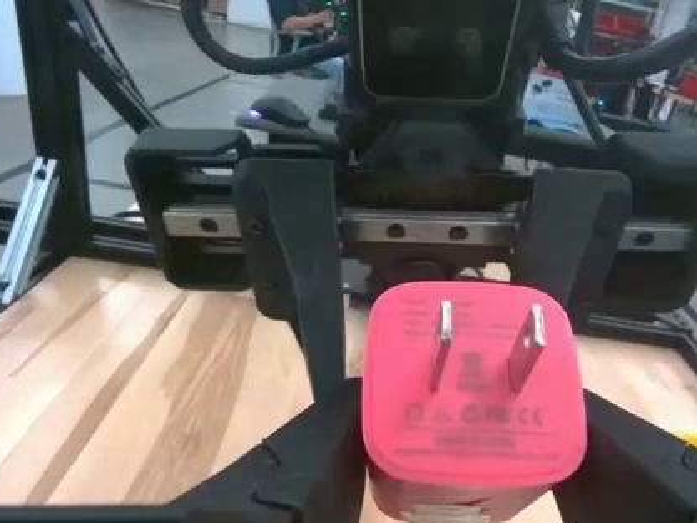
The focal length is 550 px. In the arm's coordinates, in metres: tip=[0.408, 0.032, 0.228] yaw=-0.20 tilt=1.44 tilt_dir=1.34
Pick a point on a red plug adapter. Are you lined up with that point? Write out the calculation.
Red plug adapter: pixel (475, 431)
Where the gripper would land if lowered straight down: (457, 398)
Error right in the image: about -0.003 m
Error up in the image: about -0.025 m
Image right, in the arm's axes = (cos(yaw), sin(yaw)) = (cos(-0.20), sin(-0.20)) = (0.980, -0.199)
Image up, in the arm's axes = (-sin(yaw), cos(yaw)) = (0.199, 0.980)
Move = error right * image right + error up * image up = -0.003 * (0.980, -0.199) + (-0.025) * (0.199, 0.980) = (-0.008, -0.024) m
New position = tip + move = (0.408, 0.032) + (-0.008, -0.024) = (0.400, 0.008) m
Distance to move = sqrt((-0.008)^2 + (-0.024)^2) = 0.025 m
Lined up (within 0.02 m)? 0.025 >= 0.02, so no
